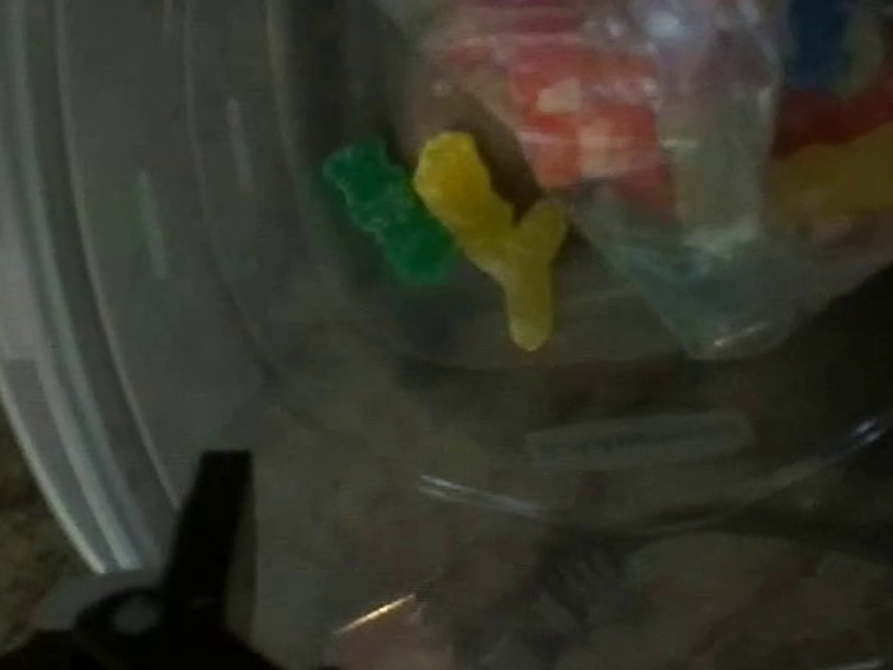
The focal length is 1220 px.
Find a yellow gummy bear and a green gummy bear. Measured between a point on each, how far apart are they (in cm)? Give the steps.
Yellow gummy bear: pixel (478, 209), depth: about 21.8 cm
Green gummy bear: pixel (389, 214), depth: about 22.3 cm
Difference in the image plane: about 1.6 cm
Depth difference = 22.3 - 21.8 = 0.5 cm
Distance = sqrt(difference in the image plane^2 + depth difference^2) = sqrt(1.6^2 + 0.5^2) = 1.7 cm
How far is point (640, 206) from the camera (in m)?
0.19
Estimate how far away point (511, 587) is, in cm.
26.2
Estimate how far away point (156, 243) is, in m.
0.23
